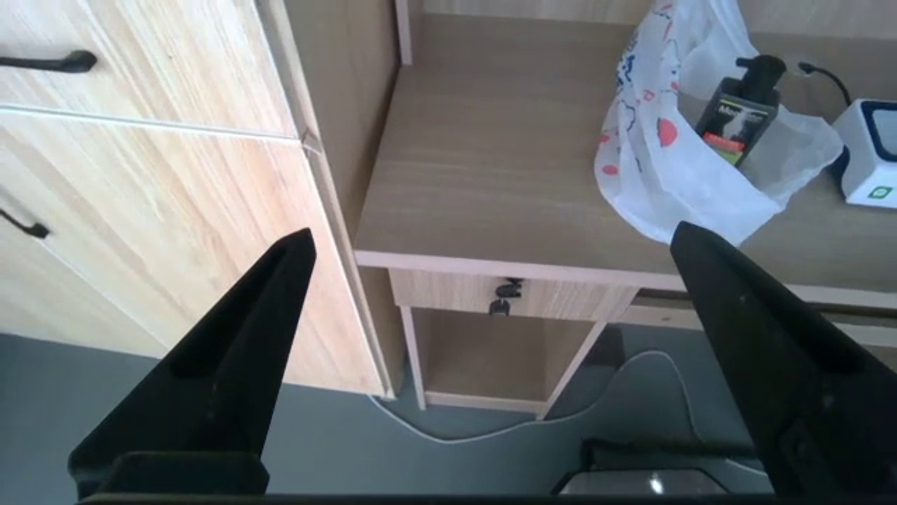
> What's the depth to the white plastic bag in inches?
The camera is 18.7 inches from the white plastic bag.
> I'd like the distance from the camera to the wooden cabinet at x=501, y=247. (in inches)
Maybe 19.1 inches.
